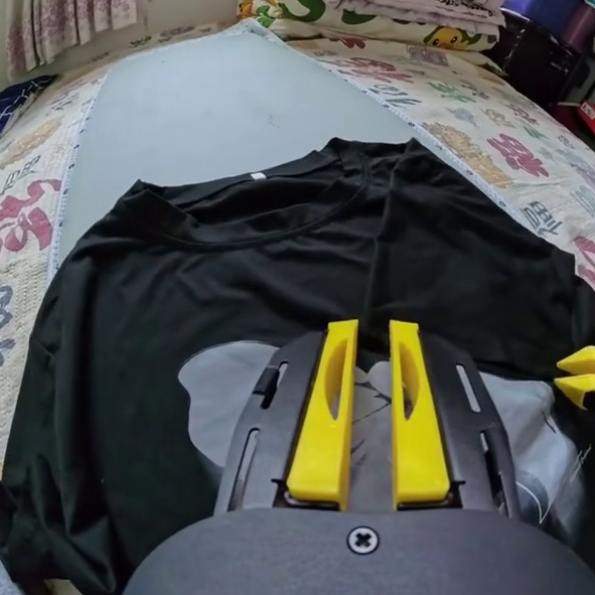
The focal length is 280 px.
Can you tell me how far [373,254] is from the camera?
0.26 meters

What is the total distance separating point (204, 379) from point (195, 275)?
9.2cm

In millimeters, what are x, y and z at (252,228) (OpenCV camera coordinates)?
(-45, -67, 274)

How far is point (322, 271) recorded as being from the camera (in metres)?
0.25

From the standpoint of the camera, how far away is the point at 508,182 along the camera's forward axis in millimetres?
390

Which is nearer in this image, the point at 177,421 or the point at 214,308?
the point at 177,421

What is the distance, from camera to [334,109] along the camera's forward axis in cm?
43.8

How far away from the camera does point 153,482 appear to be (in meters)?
0.17

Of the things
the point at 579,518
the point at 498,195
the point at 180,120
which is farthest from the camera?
the point at 180,120

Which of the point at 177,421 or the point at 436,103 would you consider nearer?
the point at 177,421

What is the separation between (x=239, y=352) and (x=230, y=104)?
44.9 cm

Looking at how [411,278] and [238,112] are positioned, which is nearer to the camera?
[411,278]

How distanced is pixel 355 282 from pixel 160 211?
0.20 m

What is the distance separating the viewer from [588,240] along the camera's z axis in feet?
1.09

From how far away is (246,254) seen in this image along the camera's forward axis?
0.26m

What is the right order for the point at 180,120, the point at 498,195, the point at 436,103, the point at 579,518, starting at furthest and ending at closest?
the point at 436,103 > the point at 180,120 > the point at 498,195 > the point at 579,518

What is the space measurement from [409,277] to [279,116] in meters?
0.35

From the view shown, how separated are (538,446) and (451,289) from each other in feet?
0.56

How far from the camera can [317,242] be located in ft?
0.87

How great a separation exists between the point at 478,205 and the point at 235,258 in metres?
0.30

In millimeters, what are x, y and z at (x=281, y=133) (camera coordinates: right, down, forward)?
(-34, -238, 383)

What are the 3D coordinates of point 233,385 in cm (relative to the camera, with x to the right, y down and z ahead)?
(-4.9, 6.2, 20.1)

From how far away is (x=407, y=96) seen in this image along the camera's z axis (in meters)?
0.53
